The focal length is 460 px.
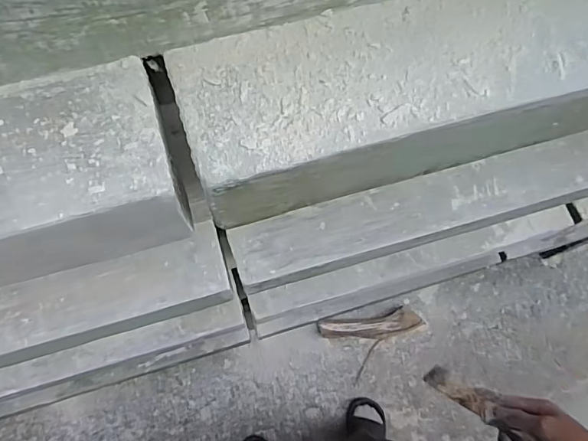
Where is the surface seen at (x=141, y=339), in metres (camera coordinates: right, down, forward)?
(-0.247, 0.192, 0.750)

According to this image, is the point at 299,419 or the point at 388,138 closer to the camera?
the point at 388,138

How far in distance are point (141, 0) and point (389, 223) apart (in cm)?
37.5

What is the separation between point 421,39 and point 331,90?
0.064 meters

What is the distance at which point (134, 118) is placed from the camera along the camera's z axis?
0.814 feet

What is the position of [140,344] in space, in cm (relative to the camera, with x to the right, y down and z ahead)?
(-24.8, 19.9, 74.9)

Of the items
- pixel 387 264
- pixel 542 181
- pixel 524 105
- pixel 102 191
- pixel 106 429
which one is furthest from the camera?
pixel 106 429

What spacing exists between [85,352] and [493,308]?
1.305 m

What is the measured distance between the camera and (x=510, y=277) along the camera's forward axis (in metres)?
1.609

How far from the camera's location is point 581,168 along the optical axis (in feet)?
1.816

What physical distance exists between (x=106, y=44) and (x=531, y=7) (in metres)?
0.247

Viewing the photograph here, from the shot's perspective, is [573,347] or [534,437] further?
[573,347]

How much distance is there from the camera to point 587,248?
160.1cm

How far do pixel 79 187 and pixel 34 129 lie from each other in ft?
0.141

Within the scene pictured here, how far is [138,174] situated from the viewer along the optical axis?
0.237 m

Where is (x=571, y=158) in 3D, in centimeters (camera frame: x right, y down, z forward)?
(33.3, -7.5, 55.7)

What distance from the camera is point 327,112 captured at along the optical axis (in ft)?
0.827

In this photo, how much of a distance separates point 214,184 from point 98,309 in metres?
0.321

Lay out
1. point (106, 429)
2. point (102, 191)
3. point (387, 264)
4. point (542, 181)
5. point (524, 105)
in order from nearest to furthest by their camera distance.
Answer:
point (102, 191) → point (524, 105) → point (542, 181) → point (387, 264) → point (106, 429)

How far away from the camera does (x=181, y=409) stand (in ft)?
4.723

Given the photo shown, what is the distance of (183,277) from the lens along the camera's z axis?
19.80 inches

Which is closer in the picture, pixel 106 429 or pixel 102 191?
pixel 102 191

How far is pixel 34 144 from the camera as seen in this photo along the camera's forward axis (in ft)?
0.792
